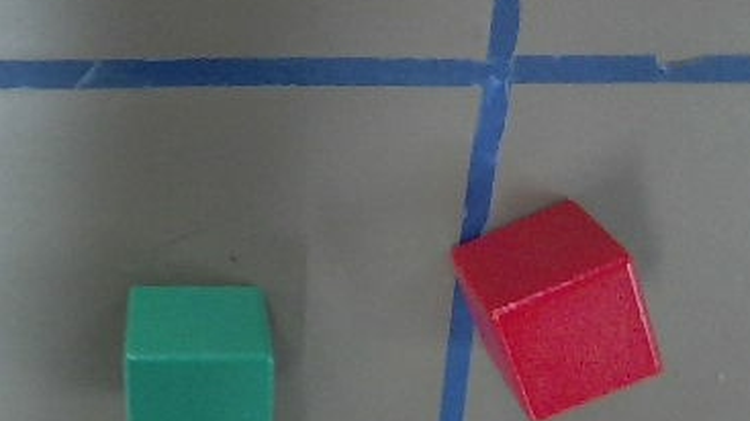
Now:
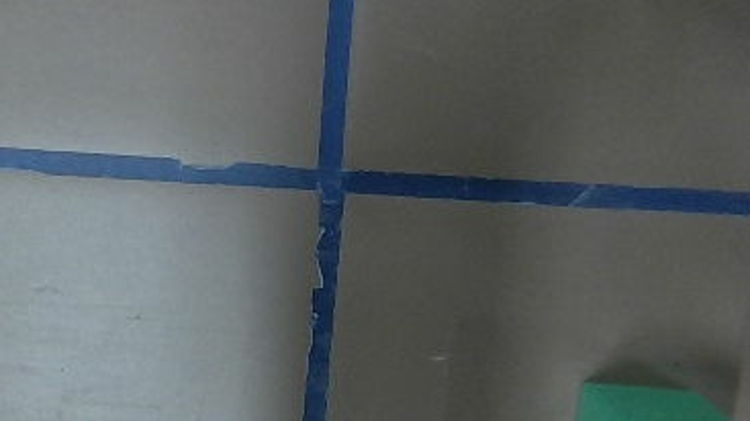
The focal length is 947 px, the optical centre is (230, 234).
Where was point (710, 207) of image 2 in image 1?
[246, 76]
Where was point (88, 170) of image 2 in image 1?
out of view
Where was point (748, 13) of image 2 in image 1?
out of view
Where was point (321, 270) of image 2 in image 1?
out of view
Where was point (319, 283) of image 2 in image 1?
out of view
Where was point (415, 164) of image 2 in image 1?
out of view
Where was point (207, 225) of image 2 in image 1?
out of view
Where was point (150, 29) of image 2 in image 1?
out of view
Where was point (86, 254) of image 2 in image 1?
out of view
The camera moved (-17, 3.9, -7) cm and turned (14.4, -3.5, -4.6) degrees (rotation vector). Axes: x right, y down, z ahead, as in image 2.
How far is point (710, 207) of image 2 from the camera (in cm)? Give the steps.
In image 1: (246, 76)
Lens distortion: small
Without the rotation = (246, 76) rotated by (-14.4, 3.5, 4.6) degrees = (307, 319)
Parallax in x = 307 - 710 = -403 px
Pixels from centre = 307 - 230 = 77 px
Depth = (focal length * move right - pixels from centre * move ahead) / parallax = (947 * (-17) - 77 * (-7)) / (-403) = (-16099 - (-539)) / (-403) = -15560 / (-403) = 38.6 cm
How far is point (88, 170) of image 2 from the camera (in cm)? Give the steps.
In image 1: out of view, so can't triangulate
Depth ≈ 39.4 cm
